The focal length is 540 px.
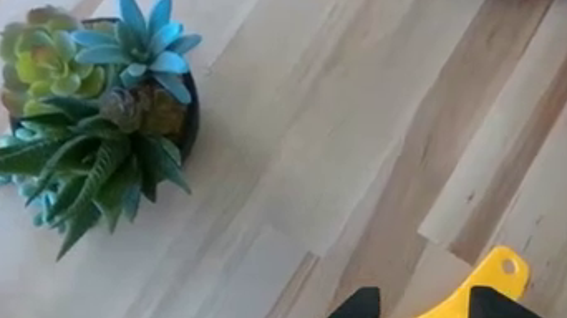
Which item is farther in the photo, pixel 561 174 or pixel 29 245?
pixel 29 245

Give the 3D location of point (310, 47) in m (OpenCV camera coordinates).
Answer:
(0.021, -0.077, 0.388)

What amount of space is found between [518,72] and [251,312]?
9.76 inches

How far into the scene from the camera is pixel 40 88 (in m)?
0.31

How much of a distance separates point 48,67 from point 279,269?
0.17 metres

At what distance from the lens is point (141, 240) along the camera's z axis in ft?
1.20

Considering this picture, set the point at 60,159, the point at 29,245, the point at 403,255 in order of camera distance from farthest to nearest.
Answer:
the point at 29,245, the point at 403,255, the point at 60,159

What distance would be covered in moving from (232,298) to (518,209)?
20.0 cm

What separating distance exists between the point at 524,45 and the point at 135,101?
0.869ft

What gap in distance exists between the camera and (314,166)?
36.6 centimetres

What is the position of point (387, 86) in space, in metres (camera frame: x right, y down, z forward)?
(0.073, -0.050, 0.375)

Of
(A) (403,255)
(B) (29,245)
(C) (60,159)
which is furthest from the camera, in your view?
(B) (29,245)

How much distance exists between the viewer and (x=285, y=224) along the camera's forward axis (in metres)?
0.36

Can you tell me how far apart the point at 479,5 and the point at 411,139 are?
0.11 metres

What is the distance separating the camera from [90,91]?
312 mm

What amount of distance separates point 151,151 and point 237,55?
0.12 meters

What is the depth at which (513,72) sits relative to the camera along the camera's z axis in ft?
1.21

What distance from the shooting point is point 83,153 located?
0.28 meters

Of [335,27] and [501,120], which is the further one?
[335,27]

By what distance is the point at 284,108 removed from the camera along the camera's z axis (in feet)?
1.24

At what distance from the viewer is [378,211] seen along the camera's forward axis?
354 mm

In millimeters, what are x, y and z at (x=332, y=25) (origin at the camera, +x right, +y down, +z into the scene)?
(36, -93, 390)

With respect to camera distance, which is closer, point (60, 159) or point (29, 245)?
point (60, 159)
